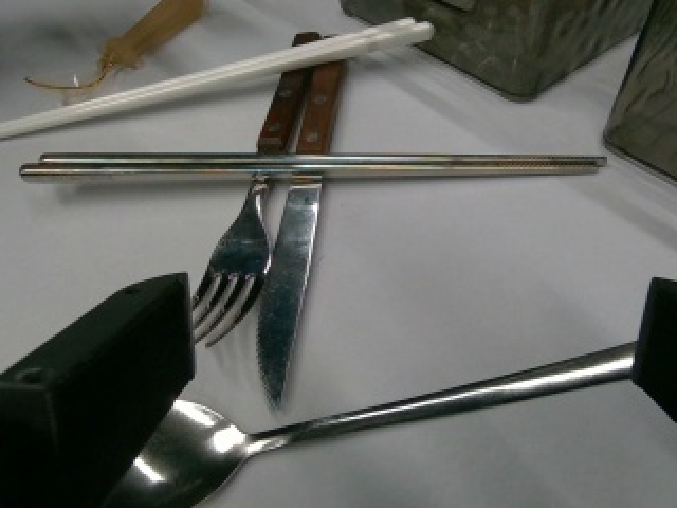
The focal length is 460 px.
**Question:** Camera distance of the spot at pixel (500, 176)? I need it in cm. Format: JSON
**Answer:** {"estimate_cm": 18.8}

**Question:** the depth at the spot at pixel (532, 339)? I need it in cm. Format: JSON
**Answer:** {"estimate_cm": 14.3}

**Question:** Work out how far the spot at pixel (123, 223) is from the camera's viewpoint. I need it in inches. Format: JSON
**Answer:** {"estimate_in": 7.8}

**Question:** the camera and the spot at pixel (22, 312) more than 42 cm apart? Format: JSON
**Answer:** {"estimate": false}

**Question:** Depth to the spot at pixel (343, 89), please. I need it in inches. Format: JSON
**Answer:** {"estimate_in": 9.4}

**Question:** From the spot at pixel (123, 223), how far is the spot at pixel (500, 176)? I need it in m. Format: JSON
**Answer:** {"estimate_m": 0.159}

